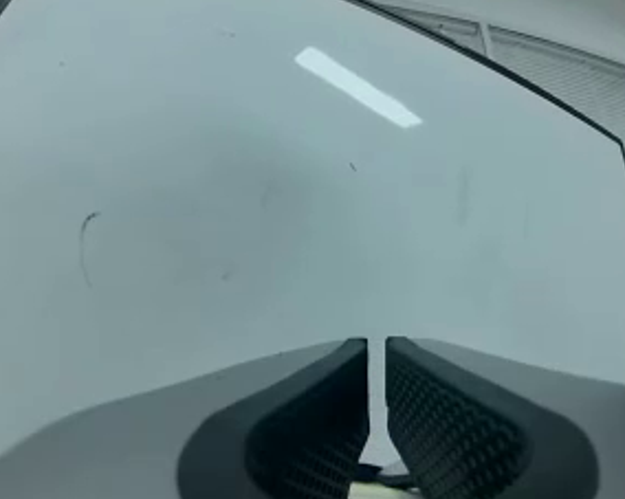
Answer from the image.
front-most of the point at (619,18), the board near (289,216): board near (289,216)
the point at (419,223)/the point at (340,368) closer to camera: point at (340,368)
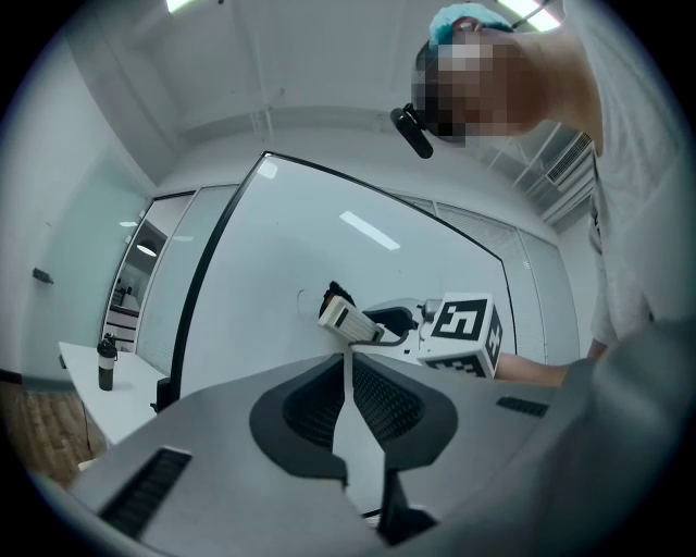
front-most of the whiteboard near (273,240), the eraser near (348,317): eraser
the point at (275,198)/the point at (383,327) closer to camera: point at (383,327)
